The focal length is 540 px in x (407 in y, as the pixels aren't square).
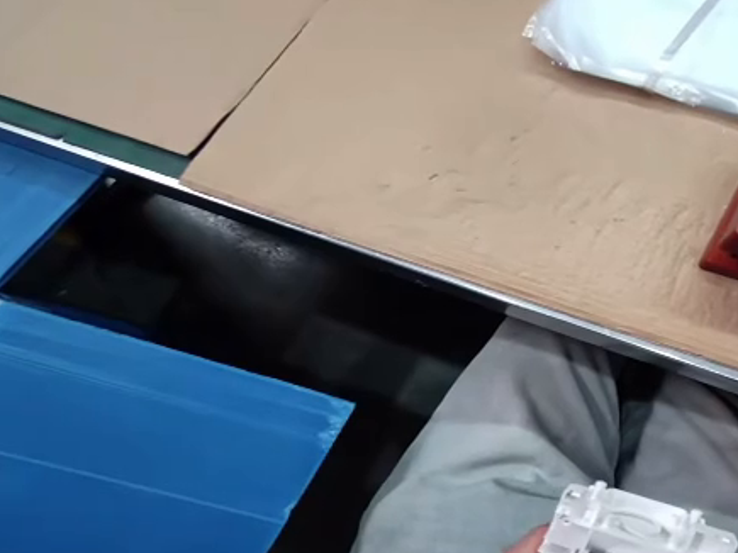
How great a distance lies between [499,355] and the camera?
1.440 ft

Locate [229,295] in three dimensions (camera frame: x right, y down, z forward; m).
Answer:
(-0.240, 0.056, 1.141)

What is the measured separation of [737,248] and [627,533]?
195 millimetres

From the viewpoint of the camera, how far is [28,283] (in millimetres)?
1225

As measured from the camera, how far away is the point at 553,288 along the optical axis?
30.4cm

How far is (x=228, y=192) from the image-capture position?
1.245 feet

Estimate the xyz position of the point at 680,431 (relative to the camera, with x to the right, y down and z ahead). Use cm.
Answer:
(26.4, 17.5, 40.5)

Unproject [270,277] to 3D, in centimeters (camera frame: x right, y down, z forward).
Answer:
(-16.4, 1.1, 110.1)

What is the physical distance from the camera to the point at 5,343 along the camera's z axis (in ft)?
1.368

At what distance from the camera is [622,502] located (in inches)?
9.38

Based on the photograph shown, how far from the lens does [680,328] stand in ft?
0.895

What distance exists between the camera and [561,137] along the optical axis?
34.6 centimetres

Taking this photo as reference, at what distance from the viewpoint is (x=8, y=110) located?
0.445m

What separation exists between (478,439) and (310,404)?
0.123 m
